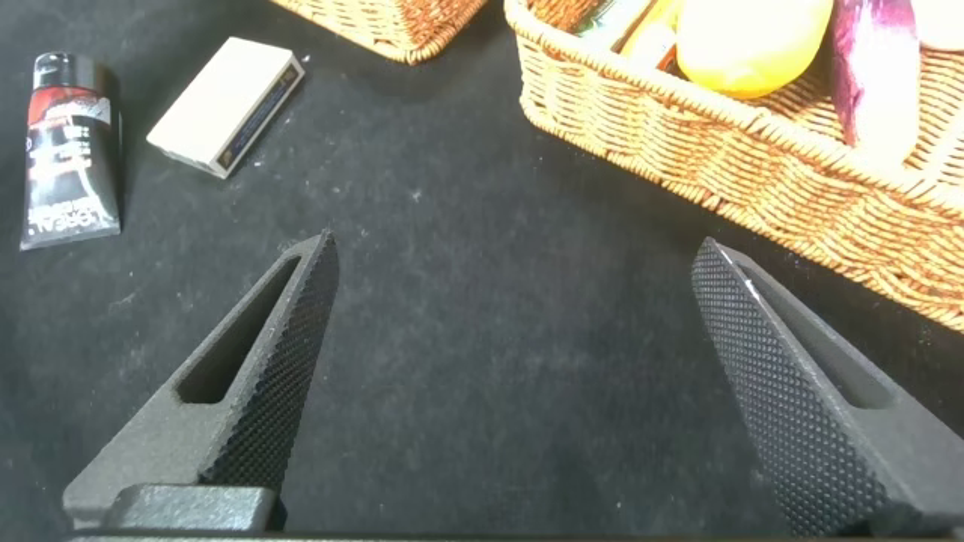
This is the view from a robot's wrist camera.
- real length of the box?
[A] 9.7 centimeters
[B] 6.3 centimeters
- [A] 9.7 centimeters
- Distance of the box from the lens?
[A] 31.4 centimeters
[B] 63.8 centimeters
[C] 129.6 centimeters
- [A] 31.4 centimeters
